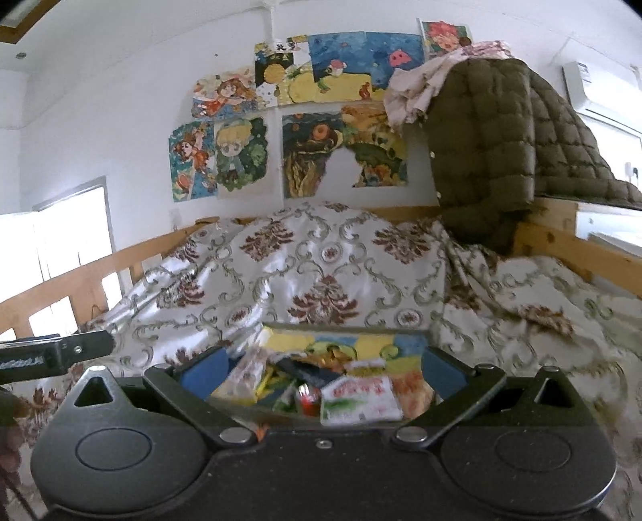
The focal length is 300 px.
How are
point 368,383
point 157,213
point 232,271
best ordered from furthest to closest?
point 157,213 → point 232,271 → point 368,383

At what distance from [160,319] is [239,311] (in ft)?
0.614

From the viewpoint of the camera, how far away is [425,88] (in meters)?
0.839

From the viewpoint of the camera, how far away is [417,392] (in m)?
0.347

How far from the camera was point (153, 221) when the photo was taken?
1.335 m

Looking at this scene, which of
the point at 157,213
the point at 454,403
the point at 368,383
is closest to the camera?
the point at 454,403

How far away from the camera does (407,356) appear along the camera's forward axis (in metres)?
0.502

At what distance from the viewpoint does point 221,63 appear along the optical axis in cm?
108.7

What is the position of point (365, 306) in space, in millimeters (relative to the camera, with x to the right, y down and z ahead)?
(94, 71, 697)

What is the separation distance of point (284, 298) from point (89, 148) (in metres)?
1.606

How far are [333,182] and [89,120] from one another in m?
1.537

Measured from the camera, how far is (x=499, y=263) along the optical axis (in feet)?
2.002

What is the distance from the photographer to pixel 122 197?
1311mm

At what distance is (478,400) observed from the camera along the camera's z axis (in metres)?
0.065

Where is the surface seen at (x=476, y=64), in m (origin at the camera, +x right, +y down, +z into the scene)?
(0.483, -0.677, 0.690)

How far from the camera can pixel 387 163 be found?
3.903 ft

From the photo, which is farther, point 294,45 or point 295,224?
point 294,45

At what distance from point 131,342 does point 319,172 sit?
1002 millimetres

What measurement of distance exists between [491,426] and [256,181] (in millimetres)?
1323

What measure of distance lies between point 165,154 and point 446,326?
1413 mm

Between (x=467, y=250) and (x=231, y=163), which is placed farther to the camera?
(x=231, y=163)

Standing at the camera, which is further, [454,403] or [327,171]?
[327,171]

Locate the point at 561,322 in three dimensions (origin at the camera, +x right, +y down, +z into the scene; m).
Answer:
(0.362, 0.070, 0.350)
